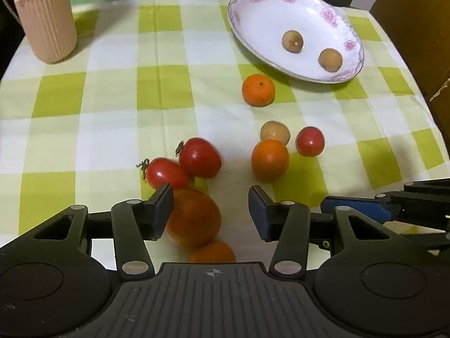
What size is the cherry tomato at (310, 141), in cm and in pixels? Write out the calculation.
Real size ≈ 2.9 cm
Edges: (310, 126), (310, 156)
Size in pixels = 156 − 126 = 30 px
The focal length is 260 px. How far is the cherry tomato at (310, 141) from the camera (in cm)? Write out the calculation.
Depth = focal length × real size ÷ size in pixels = 260 × 2.9 ÷ 30 = 25.1 cm
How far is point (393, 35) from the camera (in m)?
0.73
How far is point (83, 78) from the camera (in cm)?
24.8
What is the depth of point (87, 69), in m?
0.26
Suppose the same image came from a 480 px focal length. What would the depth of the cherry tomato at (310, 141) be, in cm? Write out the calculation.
Depth = focal length × real size ÷ size in pixels = 480 × 2.9 ÷ 30 = 46.4 cm
